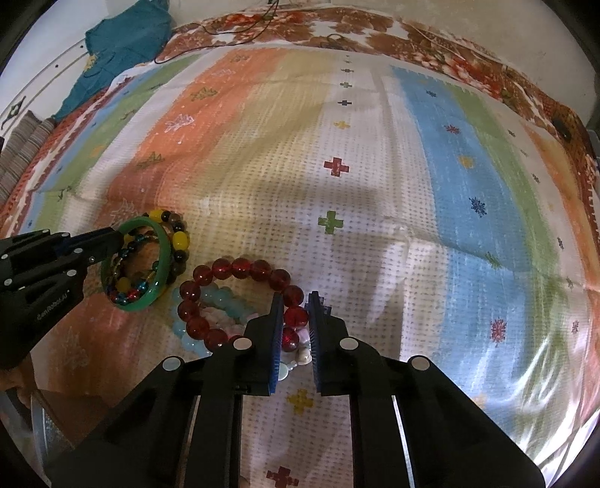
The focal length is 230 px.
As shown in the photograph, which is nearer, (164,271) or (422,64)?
(164,271)

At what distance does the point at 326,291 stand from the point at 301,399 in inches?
2.62

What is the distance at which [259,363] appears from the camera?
0.226 ft

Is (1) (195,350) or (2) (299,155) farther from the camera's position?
(2) (299,155)

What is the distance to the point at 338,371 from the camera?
67 millimetres

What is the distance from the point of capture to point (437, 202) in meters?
0.16

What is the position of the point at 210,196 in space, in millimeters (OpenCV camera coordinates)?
(-69, -38, 167)

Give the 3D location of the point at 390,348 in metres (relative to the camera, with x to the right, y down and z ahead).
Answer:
(0.053, 0.060, 0.118)

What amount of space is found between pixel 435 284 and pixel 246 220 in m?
0.14

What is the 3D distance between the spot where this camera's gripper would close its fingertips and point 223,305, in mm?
48

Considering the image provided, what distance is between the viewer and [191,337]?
4.80 inches

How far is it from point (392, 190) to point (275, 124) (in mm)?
130

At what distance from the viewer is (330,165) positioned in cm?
17.8

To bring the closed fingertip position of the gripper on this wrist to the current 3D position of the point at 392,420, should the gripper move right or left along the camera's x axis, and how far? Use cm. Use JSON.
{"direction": "right", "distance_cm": 2.2}

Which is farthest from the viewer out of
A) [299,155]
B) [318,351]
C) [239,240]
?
[299,155]

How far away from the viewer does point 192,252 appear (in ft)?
0.50

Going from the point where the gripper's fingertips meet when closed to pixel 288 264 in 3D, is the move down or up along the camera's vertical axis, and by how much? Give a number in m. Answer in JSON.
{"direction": "up", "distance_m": 0.025}

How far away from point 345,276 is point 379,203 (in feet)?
0.20

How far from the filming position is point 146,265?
149 millimetres

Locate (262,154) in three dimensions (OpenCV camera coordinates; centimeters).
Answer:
(-3.2, -7.8, 18.6)

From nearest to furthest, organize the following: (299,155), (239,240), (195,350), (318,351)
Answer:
(318,351)
(195,350)
(239,240)
(299,155)

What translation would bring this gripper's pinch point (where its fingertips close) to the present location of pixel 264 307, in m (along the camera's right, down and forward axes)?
(-0.022, 0.001, 0.005)

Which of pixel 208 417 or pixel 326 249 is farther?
pixel 326 249

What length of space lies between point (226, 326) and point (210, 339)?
0.01 m

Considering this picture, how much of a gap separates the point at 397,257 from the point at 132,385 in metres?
0.20

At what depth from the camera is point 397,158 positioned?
18.4 cm

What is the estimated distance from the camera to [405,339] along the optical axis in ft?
0.39
